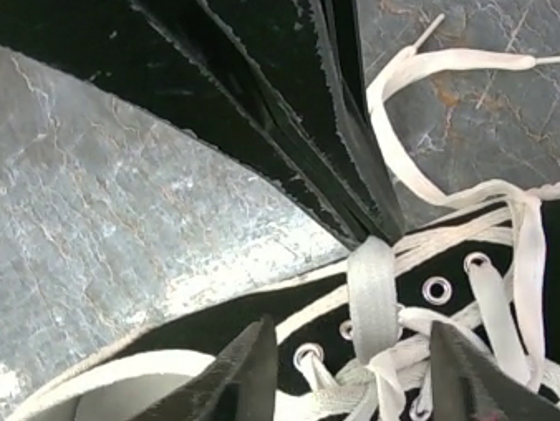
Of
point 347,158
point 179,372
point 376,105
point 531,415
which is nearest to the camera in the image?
point 531,415

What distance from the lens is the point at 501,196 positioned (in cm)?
21.4

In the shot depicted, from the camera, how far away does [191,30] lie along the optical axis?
9.6 centimetres

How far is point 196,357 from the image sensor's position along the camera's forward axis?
0.619ft

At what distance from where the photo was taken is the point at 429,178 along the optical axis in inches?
10.09

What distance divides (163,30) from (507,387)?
0.07 meters

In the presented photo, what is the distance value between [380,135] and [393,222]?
0.412 feet

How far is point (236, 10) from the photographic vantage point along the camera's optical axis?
3.68 inches

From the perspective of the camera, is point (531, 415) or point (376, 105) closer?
point (531, 415)

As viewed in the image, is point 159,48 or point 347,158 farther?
point 347,158

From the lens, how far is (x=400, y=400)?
17.1 cm

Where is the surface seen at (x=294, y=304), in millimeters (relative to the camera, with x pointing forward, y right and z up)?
(194, 5, -28)

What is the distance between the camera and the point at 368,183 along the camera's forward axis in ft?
0.42

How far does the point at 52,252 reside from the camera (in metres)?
0.30

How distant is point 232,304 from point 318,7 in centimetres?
12.6

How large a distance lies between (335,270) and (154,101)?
0.360 ft

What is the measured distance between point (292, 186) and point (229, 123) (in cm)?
2.1

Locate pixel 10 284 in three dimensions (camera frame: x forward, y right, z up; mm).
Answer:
(308, -121, -34)

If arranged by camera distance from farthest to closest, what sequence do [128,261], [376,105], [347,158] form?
[128,261]
[376,105]
[347,158]

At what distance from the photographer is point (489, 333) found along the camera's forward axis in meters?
0.19

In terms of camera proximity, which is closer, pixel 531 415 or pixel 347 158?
pixel 531 415

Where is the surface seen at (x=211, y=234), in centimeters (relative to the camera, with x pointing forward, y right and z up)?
(28.1, -2.8, -1.1)

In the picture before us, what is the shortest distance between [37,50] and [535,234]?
14.8 centimetres
